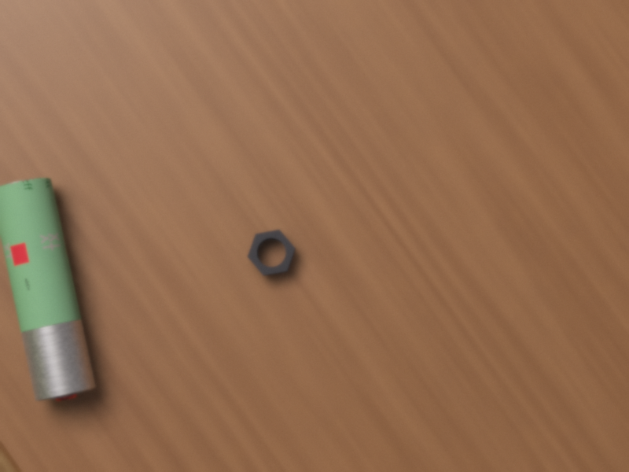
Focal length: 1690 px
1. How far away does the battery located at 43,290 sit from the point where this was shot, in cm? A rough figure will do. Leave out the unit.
50
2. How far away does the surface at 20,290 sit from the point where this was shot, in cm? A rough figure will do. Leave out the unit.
50
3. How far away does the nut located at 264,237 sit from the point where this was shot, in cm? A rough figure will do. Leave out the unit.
51
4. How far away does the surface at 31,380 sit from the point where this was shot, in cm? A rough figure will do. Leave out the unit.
50
